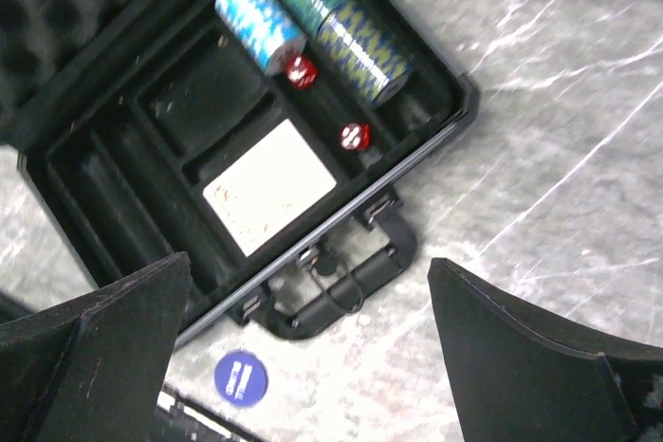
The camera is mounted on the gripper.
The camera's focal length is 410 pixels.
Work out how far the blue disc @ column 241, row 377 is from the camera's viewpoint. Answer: approximately 13.9 inches
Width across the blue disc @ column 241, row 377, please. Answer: approximately 1.9 inches
